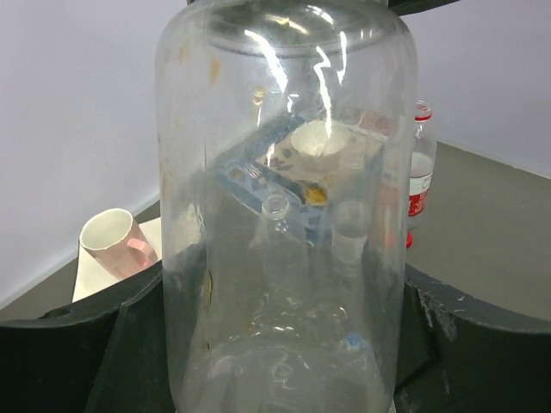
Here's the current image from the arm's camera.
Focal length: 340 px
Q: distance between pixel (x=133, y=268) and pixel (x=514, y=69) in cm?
The distance is about 74.6 centimetres.
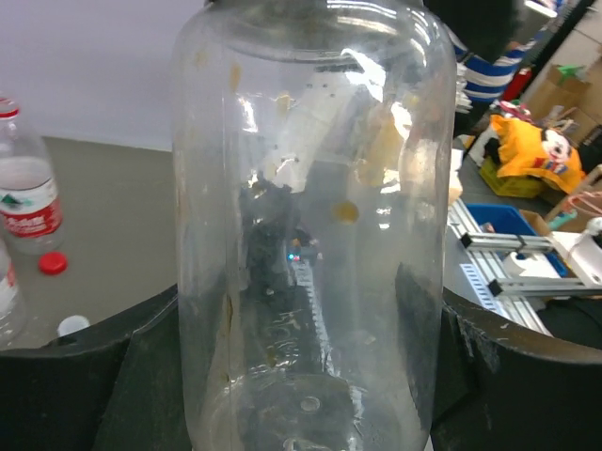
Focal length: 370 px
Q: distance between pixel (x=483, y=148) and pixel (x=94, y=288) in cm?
The distance is about 286.1 centimetres.
